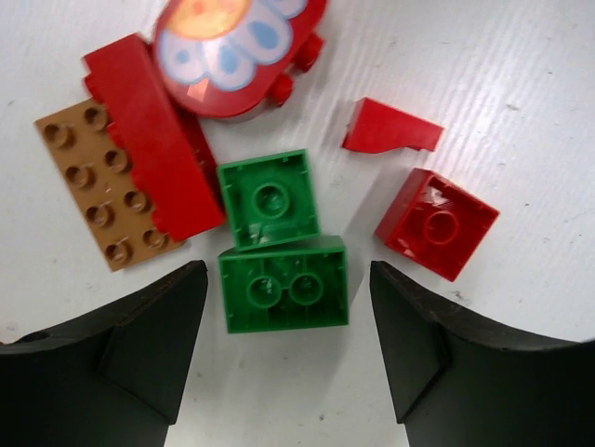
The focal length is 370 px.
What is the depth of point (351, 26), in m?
0.137
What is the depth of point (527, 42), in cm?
14.0
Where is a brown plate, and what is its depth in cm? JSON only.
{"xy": [93, 186], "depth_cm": 13.8}
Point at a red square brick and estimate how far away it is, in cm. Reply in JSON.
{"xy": [437, 223], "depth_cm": 13.6}
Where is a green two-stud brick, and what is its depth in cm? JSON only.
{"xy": [284, 284], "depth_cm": 13.9}
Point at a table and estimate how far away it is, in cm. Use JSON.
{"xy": [521, 84], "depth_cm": 14.3}
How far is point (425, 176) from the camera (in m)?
0.130
